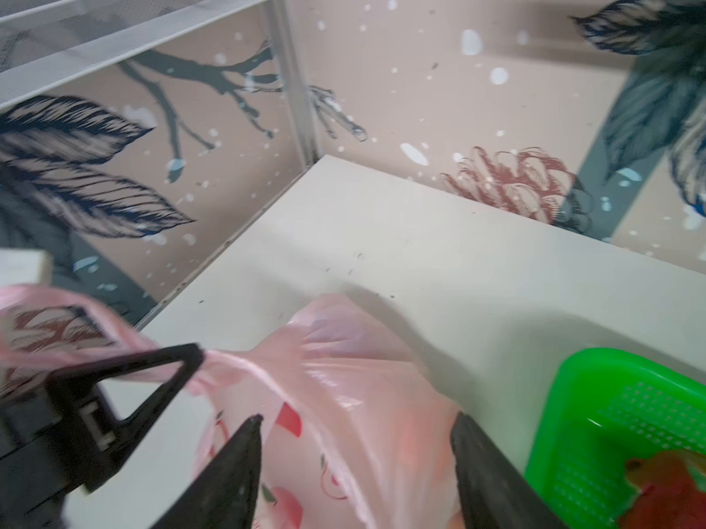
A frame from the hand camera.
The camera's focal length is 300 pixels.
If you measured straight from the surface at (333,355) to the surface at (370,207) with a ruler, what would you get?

35.9 cm

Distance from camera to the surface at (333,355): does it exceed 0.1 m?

Yes

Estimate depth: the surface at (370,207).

59.7 cm

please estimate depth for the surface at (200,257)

61.9 cm

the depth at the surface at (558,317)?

42.0 cm

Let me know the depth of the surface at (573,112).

41.6 cm

